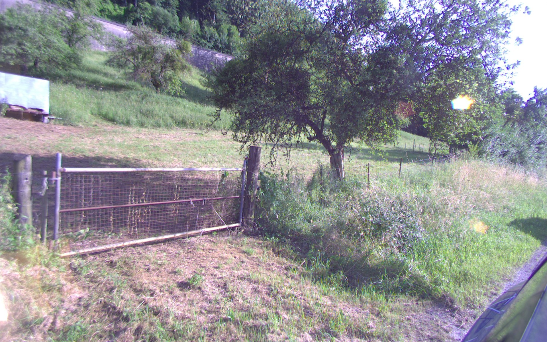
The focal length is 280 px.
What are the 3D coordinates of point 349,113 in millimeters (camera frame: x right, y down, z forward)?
(2023, -1341, 7207)

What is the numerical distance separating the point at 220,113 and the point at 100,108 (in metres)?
17.4

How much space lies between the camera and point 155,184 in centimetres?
894

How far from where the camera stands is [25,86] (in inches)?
662

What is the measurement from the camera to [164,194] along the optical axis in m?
7.77

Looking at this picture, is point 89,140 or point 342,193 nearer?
point 342,193

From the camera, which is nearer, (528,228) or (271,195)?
(271,195)

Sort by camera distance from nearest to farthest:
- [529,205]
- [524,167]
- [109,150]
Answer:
[529,205], [109,150], [524,167]

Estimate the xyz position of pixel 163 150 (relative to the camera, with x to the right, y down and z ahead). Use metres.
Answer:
(-5.75, -0.90, 15.27)

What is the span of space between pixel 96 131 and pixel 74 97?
28.8 ft

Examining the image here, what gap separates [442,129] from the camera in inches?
335

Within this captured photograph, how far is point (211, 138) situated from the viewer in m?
22.3

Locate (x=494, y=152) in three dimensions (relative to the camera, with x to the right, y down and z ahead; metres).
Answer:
(17.19, -1.12, 21.63)

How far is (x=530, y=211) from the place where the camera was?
9.13m

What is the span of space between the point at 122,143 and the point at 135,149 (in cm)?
175

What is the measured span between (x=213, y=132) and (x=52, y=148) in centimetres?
1396

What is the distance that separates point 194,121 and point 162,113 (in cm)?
283

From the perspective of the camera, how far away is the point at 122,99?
2574 cm

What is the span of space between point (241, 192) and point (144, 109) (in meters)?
22.4

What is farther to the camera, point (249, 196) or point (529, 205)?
point (529, 205)

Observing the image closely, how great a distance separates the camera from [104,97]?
24.8 metres

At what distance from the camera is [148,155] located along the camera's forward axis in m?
13.6

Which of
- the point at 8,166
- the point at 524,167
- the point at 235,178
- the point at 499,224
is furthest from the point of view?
the point at 524,167
